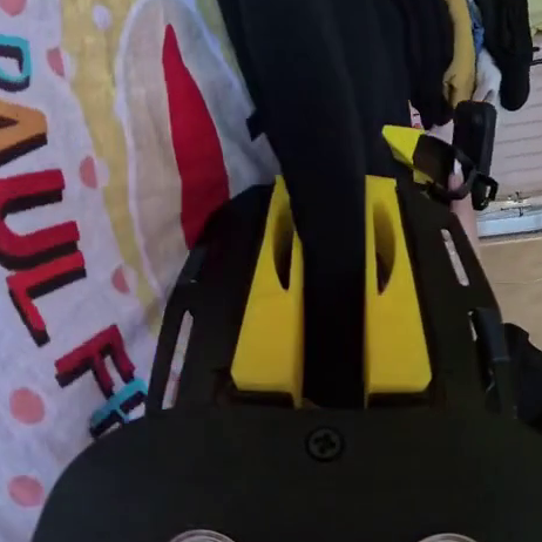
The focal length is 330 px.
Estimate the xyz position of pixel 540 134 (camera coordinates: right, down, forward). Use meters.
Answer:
(1.729, -0.808, 1.527)

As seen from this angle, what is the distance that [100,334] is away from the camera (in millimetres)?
86

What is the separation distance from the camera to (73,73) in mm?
72

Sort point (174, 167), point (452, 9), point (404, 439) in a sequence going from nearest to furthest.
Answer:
point (404, 439) → point (174, 167) → point (452, 9)

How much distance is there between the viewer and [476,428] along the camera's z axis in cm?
4.9

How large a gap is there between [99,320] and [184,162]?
0.188ft

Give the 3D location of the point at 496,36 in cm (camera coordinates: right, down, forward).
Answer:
(46.2, -47.3, 45.7)

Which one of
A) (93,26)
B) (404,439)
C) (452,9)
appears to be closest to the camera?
(404,439)

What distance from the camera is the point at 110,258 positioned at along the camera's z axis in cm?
8.9

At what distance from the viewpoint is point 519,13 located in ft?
1.359

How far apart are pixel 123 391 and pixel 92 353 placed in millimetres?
15

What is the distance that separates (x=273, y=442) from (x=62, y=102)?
0.298 feet

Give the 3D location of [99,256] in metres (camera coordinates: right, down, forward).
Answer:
(-0.047, -0.002, 0.086)

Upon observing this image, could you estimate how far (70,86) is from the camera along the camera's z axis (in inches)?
2.86

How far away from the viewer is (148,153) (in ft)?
0.317

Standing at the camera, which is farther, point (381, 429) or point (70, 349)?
point (70, 349)

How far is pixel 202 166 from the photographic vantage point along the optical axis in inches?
4.49

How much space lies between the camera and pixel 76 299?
81mm

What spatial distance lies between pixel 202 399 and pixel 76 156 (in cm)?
6.6

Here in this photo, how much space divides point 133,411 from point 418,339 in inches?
3.21

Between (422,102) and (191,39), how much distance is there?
597 millimetres

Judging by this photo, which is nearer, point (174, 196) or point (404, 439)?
point (404, 439)
